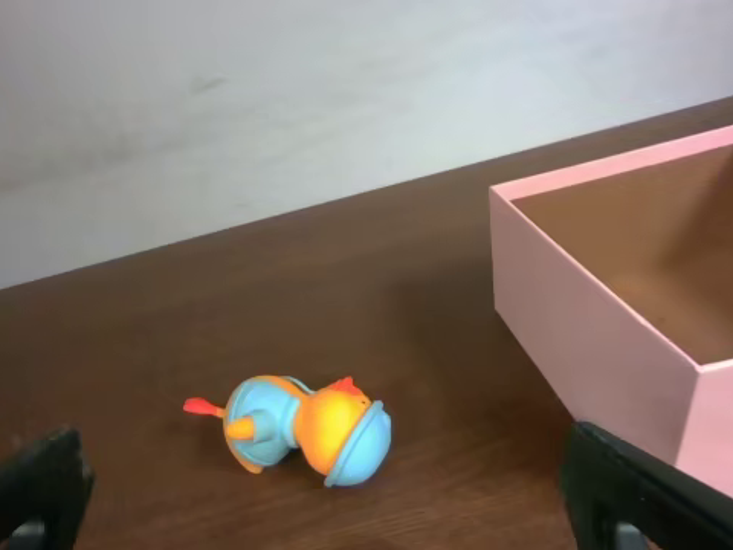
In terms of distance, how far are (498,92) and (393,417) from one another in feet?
1.474

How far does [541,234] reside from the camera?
0.279m

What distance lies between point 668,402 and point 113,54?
0.566 metres

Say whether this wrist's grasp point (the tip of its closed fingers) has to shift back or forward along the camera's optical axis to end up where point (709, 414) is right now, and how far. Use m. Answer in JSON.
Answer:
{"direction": "forward", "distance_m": 0.103}

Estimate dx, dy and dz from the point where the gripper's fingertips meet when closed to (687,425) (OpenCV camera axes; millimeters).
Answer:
(132, 24, 104)

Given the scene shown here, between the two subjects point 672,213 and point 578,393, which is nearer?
point 578,393

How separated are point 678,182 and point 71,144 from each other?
1.915ft

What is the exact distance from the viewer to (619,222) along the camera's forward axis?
0.361m

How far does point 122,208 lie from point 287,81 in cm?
25.1

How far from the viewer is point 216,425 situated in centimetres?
33.6

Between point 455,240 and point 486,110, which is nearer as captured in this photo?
point 455,240

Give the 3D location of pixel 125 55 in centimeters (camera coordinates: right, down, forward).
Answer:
(-25.6, -23.4, 50.7)

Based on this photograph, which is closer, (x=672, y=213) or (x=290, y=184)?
(x=672, y=213)

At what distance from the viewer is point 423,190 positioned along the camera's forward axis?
599 millimetres

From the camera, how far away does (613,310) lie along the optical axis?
225mm

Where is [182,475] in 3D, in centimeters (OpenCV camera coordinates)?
(-11.6, 12.7, 30.4)

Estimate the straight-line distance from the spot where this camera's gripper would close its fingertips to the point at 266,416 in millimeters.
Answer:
190

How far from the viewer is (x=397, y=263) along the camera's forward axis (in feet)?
1.546

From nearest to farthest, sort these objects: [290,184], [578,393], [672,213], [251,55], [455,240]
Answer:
[578,393] < [672,213] < [455,240] < [251,55] < [290,184]

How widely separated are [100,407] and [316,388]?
0.582 feet

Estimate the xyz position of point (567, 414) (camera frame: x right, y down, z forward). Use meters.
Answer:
(0.116, 0.081, 0.295)

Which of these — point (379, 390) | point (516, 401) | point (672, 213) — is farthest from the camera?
point (672, 213)

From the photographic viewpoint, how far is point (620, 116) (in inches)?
25.86

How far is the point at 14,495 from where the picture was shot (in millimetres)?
70

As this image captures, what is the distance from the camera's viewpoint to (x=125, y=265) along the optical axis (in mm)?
588

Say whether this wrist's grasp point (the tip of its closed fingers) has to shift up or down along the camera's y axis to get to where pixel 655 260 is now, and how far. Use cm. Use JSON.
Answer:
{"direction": "up", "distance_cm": 4.5}

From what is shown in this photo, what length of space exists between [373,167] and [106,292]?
34.8cm
